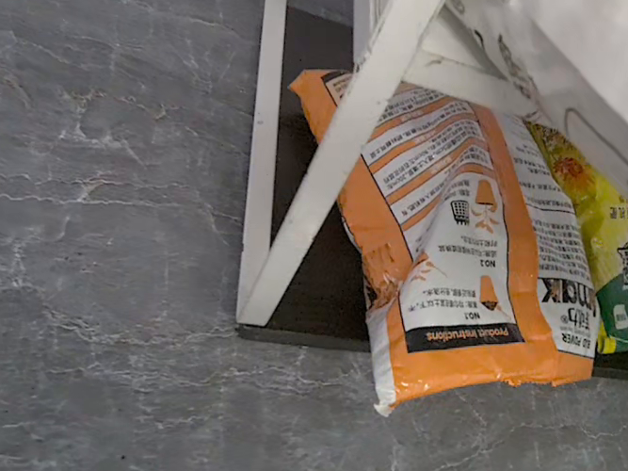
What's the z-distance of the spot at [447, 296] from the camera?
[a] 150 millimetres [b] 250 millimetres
b
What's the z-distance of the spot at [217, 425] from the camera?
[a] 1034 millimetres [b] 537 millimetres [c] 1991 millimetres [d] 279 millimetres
d
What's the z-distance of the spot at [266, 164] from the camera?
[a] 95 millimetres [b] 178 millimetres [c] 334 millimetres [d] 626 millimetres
c
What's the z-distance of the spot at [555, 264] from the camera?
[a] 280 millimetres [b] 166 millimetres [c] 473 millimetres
a
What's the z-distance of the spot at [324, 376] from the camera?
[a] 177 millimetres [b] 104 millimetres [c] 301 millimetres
c
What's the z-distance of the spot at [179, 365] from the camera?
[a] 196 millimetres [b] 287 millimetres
b
